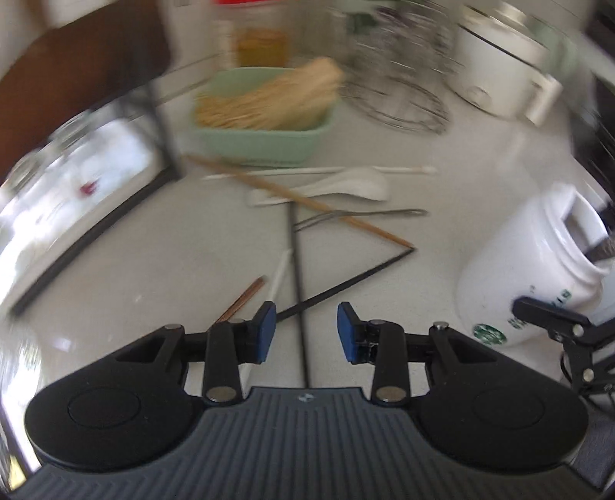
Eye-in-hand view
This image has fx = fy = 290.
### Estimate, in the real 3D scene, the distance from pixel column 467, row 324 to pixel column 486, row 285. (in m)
about 0.050 m

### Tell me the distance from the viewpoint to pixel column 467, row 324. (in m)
about 0.203 m

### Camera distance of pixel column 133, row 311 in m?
about 0.198 m

